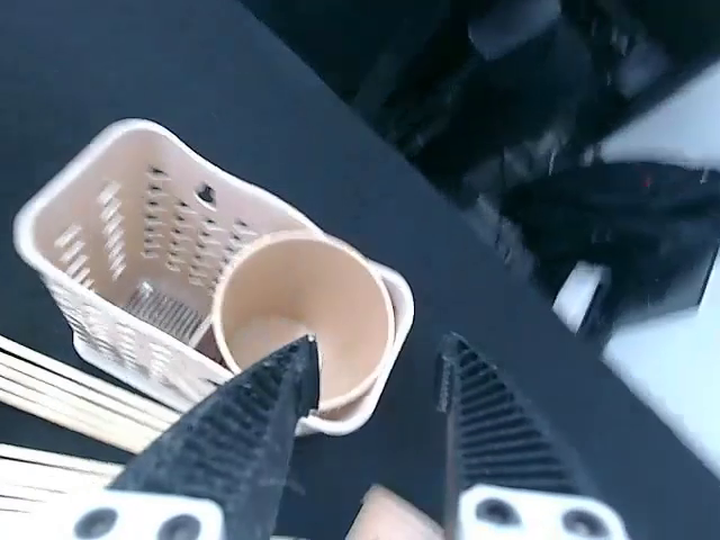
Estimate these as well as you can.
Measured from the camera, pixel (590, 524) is 75mm away.
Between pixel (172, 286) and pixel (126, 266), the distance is 34mm.
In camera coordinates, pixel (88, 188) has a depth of 235mm.
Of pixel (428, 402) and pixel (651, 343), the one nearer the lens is pixel (428, 402).
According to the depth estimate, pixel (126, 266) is 320mm from the camera.
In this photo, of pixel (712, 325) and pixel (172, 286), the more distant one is pixel (712, 325).
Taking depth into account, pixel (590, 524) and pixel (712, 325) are 1147mm apart.
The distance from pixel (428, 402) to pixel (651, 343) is 779mm.
